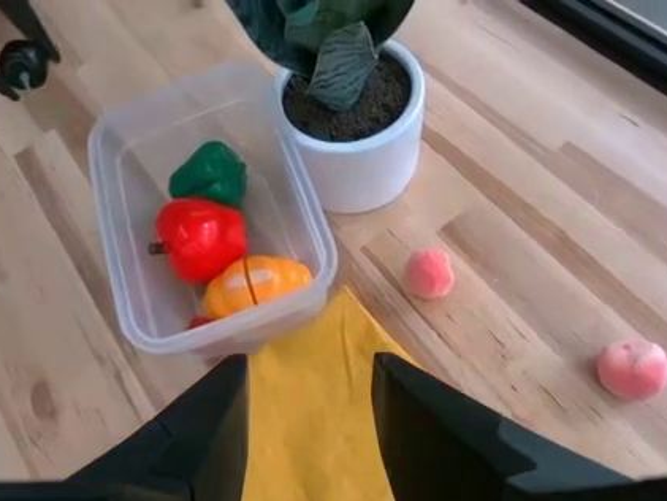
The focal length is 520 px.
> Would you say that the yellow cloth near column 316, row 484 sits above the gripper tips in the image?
No.
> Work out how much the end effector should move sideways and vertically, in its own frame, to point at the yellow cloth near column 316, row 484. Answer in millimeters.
To center the yellow cloth near column 316, row 484 on the tool axis, the gripper moves 16 mm to the right and 156 mm down.
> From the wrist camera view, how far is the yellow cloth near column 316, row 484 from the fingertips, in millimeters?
The fingertips are 212 mm from the yellow cloth near column 316, row 484.
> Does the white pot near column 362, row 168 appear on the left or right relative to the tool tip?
Right!
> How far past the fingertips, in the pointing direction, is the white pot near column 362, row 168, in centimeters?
It's 22.7 cm.
